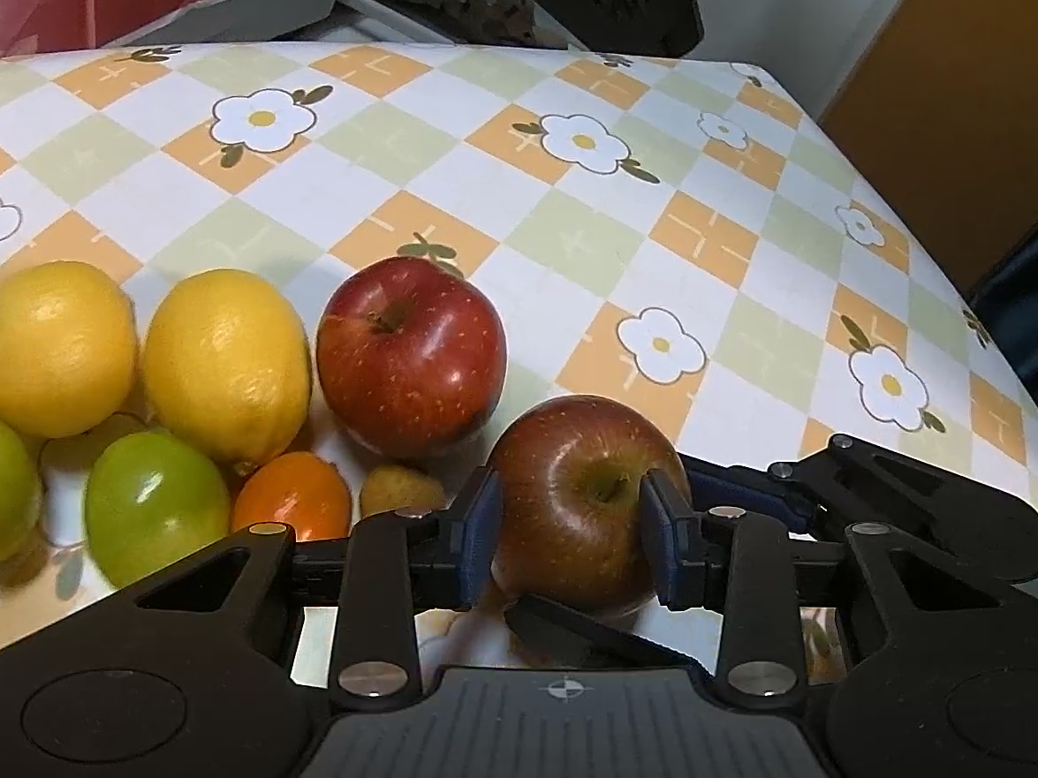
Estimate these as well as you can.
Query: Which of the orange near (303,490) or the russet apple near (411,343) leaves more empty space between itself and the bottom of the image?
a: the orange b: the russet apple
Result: b
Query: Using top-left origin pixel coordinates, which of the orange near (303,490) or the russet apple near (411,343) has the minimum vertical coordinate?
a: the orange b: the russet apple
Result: b
